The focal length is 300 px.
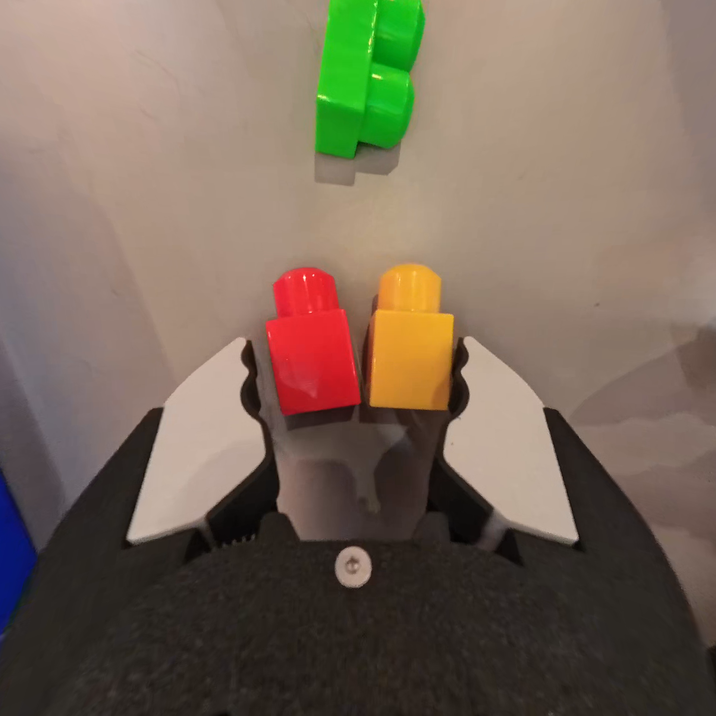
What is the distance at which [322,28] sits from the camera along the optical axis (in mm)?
146

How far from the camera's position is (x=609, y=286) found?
0.151 meters

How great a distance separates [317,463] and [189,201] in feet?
0.464

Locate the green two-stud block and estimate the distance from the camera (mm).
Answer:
[348, 77], 115 mm

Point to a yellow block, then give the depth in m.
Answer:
[410,364], 0.115 m

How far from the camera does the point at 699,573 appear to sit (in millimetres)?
154

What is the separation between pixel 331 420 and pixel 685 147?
0.224m

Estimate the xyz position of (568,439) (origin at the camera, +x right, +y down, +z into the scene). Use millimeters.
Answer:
(53, 21, 76)

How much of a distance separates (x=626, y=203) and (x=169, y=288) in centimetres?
23.0

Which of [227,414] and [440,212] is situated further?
[440,212]

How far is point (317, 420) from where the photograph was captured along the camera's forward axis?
0.148 meters

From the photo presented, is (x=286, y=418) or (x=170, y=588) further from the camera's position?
(x=286, y=418)

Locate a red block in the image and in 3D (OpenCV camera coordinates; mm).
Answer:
(314, 368), at (-17, 4, 115)

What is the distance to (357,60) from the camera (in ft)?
0.379

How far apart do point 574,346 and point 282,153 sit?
0.568 ft

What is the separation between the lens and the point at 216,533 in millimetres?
62

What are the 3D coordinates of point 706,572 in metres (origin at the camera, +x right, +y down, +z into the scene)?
(0.179, 0.110, 0.154)

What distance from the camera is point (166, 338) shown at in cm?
14.6

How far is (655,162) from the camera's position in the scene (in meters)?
0.151

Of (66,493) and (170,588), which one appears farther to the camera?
(66,493)
